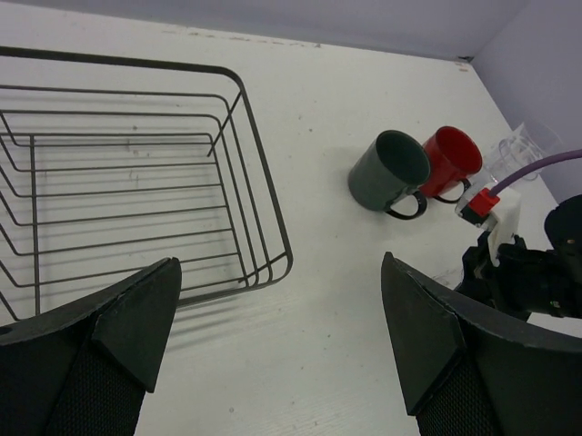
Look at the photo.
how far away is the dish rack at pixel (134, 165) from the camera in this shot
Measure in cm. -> 42.1 centimetres
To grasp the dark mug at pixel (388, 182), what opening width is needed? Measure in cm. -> 9.5 centimetres
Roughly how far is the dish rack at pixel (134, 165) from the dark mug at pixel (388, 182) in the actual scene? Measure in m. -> 0.318 metres
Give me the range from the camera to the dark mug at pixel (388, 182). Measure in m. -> 0.465 metres
